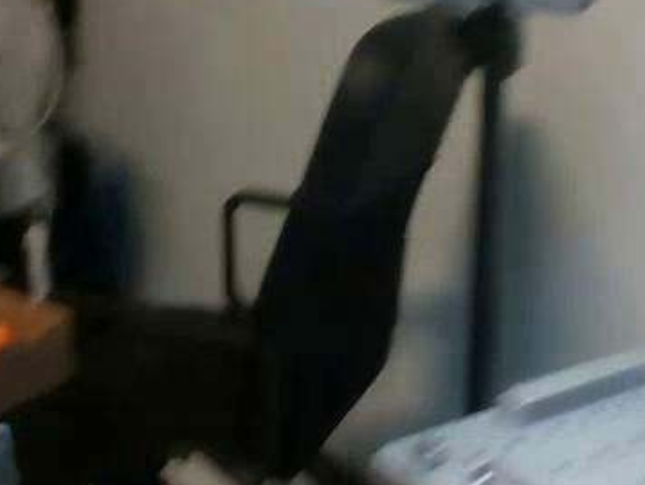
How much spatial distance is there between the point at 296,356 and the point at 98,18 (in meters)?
1.50

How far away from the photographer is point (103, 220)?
107.82 inches

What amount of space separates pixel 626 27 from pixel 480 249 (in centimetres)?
47.2

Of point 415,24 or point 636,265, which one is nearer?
point 415,24

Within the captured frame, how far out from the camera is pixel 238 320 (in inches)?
50.56

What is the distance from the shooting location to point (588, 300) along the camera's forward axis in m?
1.53

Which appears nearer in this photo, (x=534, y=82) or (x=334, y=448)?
(x=534, y=82)

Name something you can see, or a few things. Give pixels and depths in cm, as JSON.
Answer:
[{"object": "pale translucent bean hopper", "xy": [609, 473], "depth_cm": 31.7}]

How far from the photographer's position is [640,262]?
145.6 centimetres

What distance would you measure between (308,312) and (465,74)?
37.1 centimetres

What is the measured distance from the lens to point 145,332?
127.9cm

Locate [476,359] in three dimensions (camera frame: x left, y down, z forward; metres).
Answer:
(-0.159, 0.121, 1.128)

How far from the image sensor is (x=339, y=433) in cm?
202.9

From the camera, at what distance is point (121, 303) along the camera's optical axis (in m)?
1.29

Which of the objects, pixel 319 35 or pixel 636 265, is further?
pixel 319 35

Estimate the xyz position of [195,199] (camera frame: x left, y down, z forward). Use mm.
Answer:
(275, -94, 2387)

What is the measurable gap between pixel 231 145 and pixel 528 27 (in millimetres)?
859

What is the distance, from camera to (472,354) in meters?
1.13
